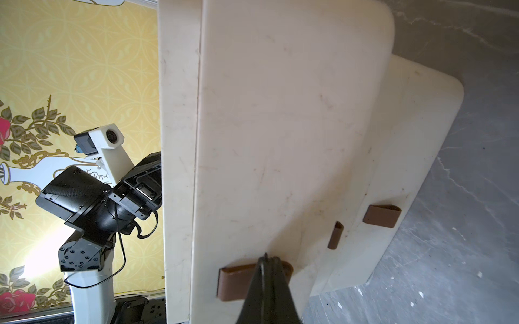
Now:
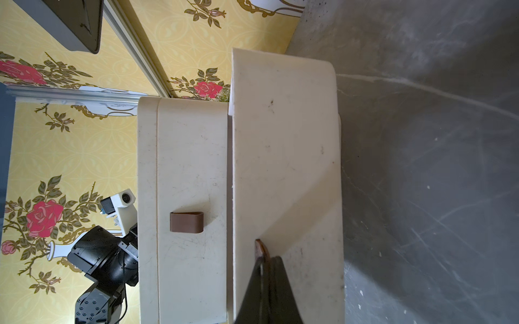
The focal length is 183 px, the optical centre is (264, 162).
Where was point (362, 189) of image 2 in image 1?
[473, 193]
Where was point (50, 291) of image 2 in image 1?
[16, 216]
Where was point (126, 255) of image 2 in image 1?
[118, 206]
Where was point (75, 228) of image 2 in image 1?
[32, 150]
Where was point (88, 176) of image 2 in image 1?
[38, 86]
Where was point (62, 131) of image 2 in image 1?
out of view
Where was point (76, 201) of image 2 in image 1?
[28, 117]
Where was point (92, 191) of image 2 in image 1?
[48, 106]
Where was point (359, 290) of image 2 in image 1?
[417, 290]
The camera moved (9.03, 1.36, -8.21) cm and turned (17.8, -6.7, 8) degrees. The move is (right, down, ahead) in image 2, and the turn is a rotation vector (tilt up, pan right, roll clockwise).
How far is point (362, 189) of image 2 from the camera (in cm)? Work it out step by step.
Same point in image 1: (473, 193)
Lens distortion: small
With the camera's turn undone = (473, 193) rotated by (-17.8, 6.7, -8) degrees = (562, 227)
Shift in x = 562 − 362 = 200 px
Pixels from centre = 562 − 264 = 298 px
Depth = (focal length × move right − pixels from centre × move ahead) / shift = (183 × 9.03 − 298 × (-8.21)) / 200 = (1652.49 − (-2446.58)) / 200 = 4099.07 / 200 = 20.5 cm
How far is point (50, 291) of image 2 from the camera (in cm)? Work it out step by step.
Same point in image 1: (16, 216)
Lens distortion: small, but non-square pixels can throw off triangulation
Depth by eye ≈ 68.5 cm
